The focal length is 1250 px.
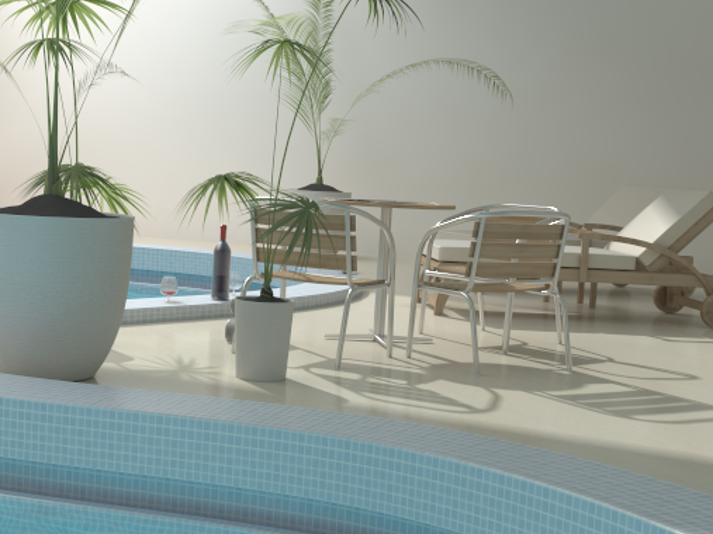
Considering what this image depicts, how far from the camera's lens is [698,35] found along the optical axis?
1213 centimetres

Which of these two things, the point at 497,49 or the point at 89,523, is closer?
the point at 89,523

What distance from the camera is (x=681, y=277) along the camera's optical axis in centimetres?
797

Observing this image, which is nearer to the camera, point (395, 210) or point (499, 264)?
point (499, 264)

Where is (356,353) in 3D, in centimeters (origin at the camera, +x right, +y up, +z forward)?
(0, -41, 599)

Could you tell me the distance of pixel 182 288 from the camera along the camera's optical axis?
35.9ft

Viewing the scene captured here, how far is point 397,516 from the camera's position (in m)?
3.78

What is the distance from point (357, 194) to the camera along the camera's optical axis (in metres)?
13.1

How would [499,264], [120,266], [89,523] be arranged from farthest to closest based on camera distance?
[499,264]
[120,266]
[89,523]

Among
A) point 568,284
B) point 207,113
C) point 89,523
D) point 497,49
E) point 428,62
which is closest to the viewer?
point 89,523

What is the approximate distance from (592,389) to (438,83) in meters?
7.80

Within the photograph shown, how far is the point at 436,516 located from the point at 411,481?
0.41 feet

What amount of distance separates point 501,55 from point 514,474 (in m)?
9.63

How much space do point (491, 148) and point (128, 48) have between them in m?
4.15

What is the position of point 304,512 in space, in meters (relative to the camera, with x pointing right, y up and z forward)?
(-0.16, -0.77, 3.91)

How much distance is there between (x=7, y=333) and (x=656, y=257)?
4622mm

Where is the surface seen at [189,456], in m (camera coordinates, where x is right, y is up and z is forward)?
(-0.53, -0.59, 3.89)

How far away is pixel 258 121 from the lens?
43.6 feet

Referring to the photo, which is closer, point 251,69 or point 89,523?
point 89,523

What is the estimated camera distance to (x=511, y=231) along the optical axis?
5.68m

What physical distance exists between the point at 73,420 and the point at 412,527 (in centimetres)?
113

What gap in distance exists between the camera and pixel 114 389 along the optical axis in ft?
13.9

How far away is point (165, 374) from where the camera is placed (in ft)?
16.6
